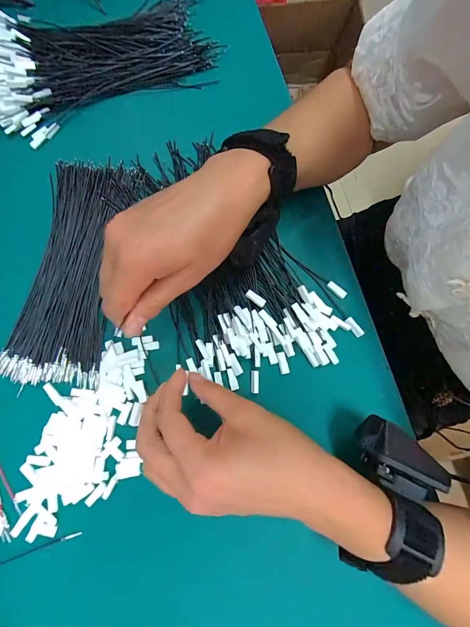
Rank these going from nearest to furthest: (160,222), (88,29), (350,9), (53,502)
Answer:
(160,222)
(53,502)
(88,29)
(350,9)

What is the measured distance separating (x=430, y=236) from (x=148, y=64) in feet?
1.154

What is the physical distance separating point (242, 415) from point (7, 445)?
0.710 ft

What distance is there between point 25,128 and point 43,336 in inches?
9.35

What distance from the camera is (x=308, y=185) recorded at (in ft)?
0.962

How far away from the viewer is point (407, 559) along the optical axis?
198 mm

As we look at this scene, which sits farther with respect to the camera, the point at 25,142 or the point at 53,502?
the point at 25,142

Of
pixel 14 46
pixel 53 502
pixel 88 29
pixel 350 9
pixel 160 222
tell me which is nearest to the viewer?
pixel 160 222

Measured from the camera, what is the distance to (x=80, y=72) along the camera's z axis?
12.72 inches

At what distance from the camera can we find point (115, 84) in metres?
0.334

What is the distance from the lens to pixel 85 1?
0.365m

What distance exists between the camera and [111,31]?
335mm

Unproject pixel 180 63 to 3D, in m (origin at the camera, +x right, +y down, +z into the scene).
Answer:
(-0.065, -0.291, 0.343)

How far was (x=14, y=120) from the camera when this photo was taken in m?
0.312

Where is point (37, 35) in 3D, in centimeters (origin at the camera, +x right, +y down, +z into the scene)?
(-21.7, -30.5, 31.2)

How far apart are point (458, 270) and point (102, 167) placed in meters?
0.334

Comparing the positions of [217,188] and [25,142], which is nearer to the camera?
[217,188]

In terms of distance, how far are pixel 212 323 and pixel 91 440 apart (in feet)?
0.481

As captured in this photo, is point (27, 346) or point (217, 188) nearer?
point (217, 188)

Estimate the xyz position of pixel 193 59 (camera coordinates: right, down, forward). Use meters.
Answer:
(-0.050, -0.296, 0.343)

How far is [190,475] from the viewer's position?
0.598 ft

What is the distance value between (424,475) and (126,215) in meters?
0.275

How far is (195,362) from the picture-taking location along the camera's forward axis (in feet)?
0.923
